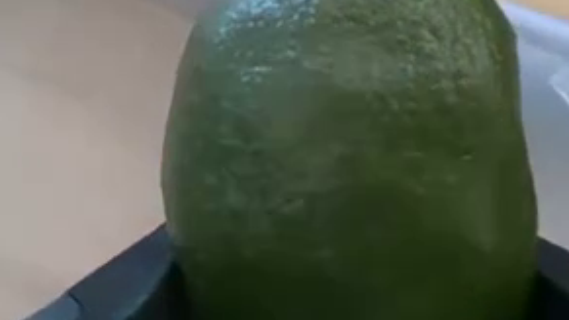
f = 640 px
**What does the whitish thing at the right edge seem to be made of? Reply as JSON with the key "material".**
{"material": "plastic"}

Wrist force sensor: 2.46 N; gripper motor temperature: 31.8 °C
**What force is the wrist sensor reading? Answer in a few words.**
2.46 N

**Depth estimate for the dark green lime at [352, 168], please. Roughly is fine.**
0.07 metres.

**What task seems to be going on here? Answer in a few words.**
Gripping a green fruit-like object

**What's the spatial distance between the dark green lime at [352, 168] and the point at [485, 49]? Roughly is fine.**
0.02 metres.

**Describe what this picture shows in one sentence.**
A rounded, shiny green object that looks like a lime or similar fruit fills the middle of the view, with dark gripper parts beside it, a beige surface on the left and something whitish on the right.

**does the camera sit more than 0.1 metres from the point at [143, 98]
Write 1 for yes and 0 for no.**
1

